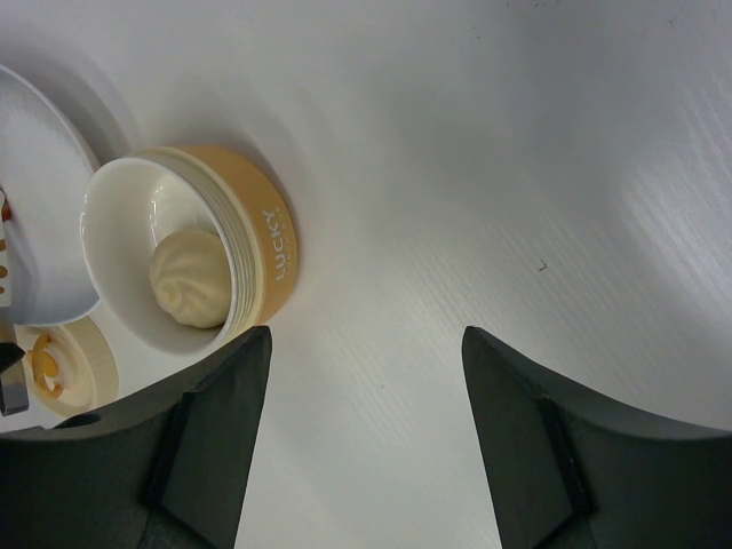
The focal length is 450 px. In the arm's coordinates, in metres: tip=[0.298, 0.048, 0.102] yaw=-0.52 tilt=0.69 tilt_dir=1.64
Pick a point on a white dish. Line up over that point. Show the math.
White dish: at (49, 165)
Where the gripper would land: (442, 266)
Error right in the image: about -0.283 m
Error up in the image: about 0.046 m
Image right, in the arm's axes = (cos(yaw), sin(yaw)) = (cos(-0.52), sin(-0.52)) = (0.868, -0.497)
Image up, in the arm's axes = (-sin(yaw), cos(yaw)) = (0.497, 0.868)
Move = error right * image right + error up * image up = -0.283 * (0.868, -0.497) + 0.046 * (0.497, 0.868) = (-0.223, 0.181) m
New position = tip + move = (0.298, 0.048) + (-0.223, 0.181) = (0.075, 0.229) m
Distance to move = sqrt((-0.223)^2 + 0.181^2) = 0.287 m
Lined up already (within 0.02 m)? 0.287 >= 0.02, so no
